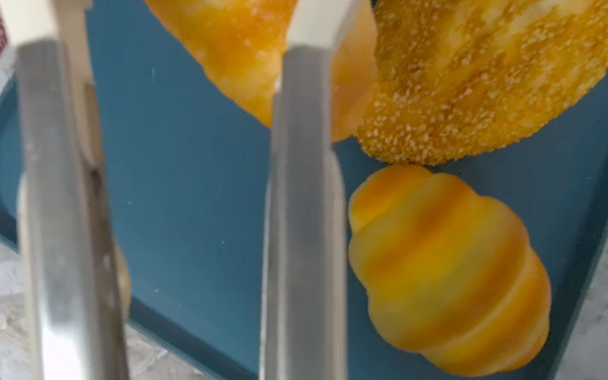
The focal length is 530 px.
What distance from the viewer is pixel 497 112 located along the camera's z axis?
233 millimetres

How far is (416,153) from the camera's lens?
24.6 centimetres

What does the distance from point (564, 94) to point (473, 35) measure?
47 mm

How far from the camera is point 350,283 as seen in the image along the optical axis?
249mm

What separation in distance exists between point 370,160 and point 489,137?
50mm

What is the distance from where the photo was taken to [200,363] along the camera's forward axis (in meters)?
0.221

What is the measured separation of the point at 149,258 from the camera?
233mm

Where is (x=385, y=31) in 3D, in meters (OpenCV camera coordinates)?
(0.033, -0.066, 0.243)

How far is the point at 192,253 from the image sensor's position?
23.6 centimetres

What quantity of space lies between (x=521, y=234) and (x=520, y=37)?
0.232ft

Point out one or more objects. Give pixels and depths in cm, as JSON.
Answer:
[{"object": "ridged roll", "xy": [451, 268], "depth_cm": 21.0}]

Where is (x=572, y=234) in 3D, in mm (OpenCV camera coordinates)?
(122, 19, 276)

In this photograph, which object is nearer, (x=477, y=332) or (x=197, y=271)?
(x=477, y=332)

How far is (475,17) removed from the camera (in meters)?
0.225

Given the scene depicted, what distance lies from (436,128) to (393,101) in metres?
0.020

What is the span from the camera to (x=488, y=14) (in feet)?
0.739
